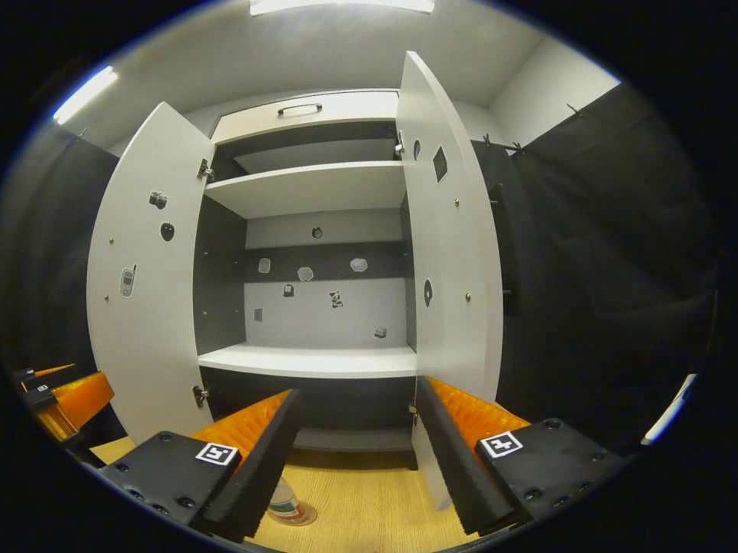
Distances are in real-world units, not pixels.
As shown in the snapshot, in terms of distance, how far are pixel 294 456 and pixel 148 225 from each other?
0.711 metres

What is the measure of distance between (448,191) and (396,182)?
0.332 metres

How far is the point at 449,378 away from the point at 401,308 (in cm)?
46.7

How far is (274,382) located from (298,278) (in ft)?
1.279

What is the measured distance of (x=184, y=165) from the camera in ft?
1.183

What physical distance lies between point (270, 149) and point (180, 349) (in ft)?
1.990

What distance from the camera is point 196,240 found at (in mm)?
447

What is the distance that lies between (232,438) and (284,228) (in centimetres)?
74.6

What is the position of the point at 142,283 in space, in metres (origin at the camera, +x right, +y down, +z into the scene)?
(-0.376, 0.009, 0.279)

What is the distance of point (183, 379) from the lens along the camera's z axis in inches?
14.05

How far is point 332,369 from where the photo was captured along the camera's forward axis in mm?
443

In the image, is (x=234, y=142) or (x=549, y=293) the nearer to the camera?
(x=234, y=142)

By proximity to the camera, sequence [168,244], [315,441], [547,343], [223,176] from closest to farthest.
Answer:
[168,244]
[315,441]
[223,176]
[547,343]

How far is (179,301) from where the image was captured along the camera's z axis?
1.264ft

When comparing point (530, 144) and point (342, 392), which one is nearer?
point (342, 392)

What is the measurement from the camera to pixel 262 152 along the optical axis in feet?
1.830

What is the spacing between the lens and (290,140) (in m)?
0.519

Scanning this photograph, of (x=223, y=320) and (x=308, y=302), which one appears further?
(x=308, y=302)

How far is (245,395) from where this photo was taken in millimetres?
616

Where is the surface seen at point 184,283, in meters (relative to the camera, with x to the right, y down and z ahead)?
(-0.381, 0.013, 0.403)

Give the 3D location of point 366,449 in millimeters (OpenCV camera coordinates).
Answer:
(4, 458, 440)

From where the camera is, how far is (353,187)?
564 millimetres

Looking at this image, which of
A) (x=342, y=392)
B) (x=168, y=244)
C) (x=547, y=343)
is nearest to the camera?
(x=168, y=244)
